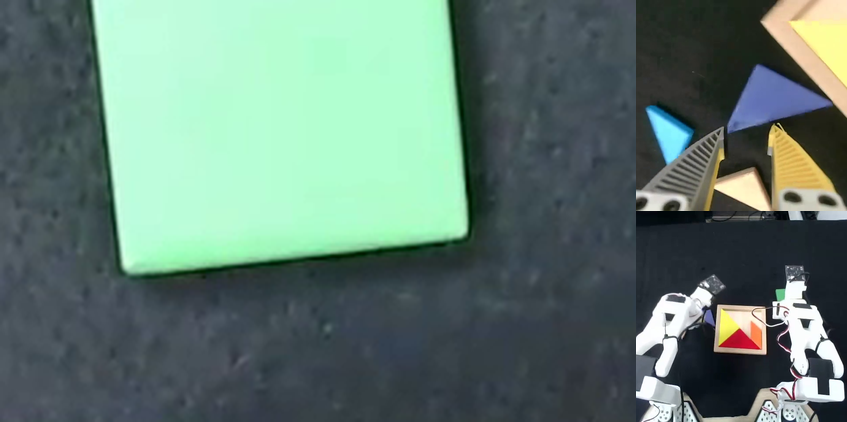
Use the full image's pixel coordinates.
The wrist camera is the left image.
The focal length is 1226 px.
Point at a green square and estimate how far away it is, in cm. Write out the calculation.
Location: (277, 74)
Opposite edges: (102, 97), (454, 59)
Size in pixels = √((454 - 102)² + (97 - 59)²) = 354 px
Real size ≈ 3.6 cm
Distance = focal length × real size / size in pixels = 1226 × 3.6 / 354 = 12.5 cm
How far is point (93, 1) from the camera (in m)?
0.126
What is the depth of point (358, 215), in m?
0.126
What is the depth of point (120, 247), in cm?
13.5
